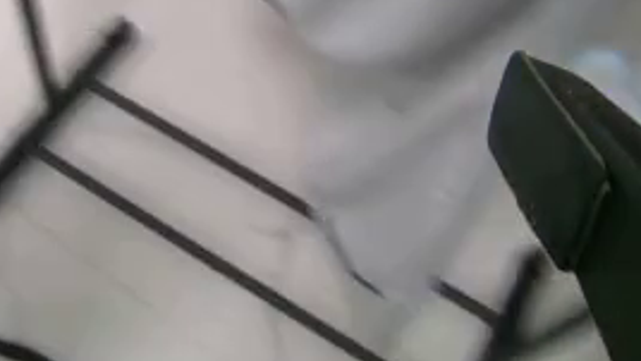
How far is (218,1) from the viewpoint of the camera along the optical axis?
1.361 m

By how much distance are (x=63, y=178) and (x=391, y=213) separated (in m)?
0.686

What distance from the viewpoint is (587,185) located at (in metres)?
0.131

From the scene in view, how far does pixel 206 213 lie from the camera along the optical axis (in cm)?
117.4

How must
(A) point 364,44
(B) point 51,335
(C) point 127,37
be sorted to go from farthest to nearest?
(C) point 127,37 > (B) point 51,335 > (A) point 364,44

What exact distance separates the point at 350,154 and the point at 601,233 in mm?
532

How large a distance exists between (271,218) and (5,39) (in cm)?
54.8

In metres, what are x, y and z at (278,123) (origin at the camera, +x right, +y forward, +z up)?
(-0.070, 1.270, 0.095)

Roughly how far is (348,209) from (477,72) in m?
0.304

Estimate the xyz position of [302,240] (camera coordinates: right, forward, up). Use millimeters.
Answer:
(-31, 1184, -86)

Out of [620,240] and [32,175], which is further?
[32,175]

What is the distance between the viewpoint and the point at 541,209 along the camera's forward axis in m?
0.147

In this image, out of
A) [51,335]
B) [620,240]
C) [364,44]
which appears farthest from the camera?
[51,335]

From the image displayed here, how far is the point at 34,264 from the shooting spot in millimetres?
1083

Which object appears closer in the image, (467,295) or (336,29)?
(336,29)

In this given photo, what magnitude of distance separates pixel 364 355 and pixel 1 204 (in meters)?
0.569

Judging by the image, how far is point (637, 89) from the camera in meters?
1.428

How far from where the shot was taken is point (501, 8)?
0.377 metres

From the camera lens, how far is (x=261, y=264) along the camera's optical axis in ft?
3.793

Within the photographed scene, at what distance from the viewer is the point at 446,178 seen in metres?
0.535

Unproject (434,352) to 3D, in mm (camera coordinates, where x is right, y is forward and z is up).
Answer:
(148, 1147, -233)

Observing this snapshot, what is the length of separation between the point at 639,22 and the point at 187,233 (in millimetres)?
804

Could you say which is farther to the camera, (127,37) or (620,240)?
(127,37)
